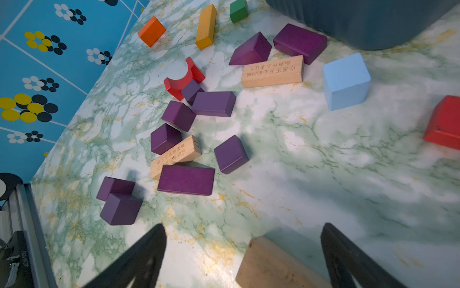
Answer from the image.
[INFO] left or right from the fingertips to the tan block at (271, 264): right
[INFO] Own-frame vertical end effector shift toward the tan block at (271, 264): down
